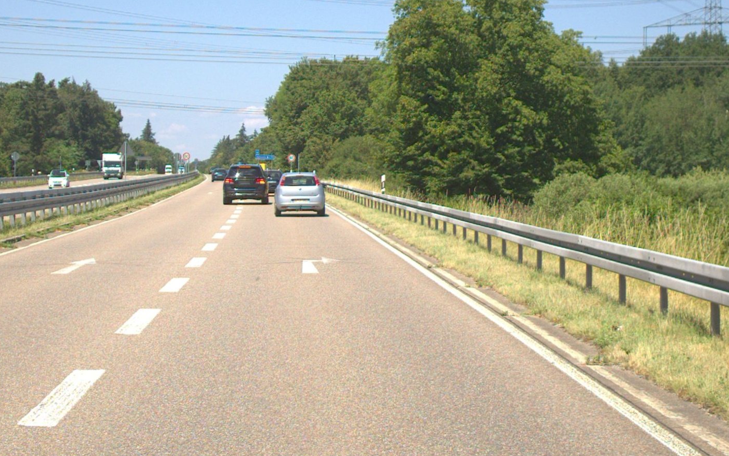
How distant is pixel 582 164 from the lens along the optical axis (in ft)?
257

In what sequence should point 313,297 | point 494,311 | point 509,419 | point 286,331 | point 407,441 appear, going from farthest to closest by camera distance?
1. point 313,297
2. point 494,311
3. point 286,331
4. point 509,419
5. point 407,441

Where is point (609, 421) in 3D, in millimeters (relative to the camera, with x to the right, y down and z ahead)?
(1481, 1165, 10824)

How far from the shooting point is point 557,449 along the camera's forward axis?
9.87m

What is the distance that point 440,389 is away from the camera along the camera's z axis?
1246cm

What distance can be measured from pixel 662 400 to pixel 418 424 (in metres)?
2.03

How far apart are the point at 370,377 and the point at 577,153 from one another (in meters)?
66.9

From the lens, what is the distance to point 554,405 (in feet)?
38.3

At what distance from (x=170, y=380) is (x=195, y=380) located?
19 cm

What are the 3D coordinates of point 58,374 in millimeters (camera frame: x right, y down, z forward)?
(-2290, 1088, 13228)

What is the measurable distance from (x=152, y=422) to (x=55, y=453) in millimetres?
1372

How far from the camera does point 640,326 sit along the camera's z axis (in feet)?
51.9

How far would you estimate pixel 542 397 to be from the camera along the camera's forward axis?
1210 centimetres

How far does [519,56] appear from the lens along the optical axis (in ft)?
254

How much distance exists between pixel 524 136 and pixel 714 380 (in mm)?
65781

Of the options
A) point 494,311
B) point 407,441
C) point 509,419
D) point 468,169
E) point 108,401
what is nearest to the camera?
point 407,441

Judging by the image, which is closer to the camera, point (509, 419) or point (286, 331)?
point (509, 419)

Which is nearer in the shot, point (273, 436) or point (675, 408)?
point (273, 436)

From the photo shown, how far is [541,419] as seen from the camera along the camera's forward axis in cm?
1098

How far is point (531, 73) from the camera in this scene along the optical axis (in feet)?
257

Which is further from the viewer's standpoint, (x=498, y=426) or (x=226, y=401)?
(x=226, y=401)

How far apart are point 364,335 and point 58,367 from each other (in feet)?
11.9

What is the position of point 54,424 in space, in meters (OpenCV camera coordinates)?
(-1.86, 1.17, 10.63)
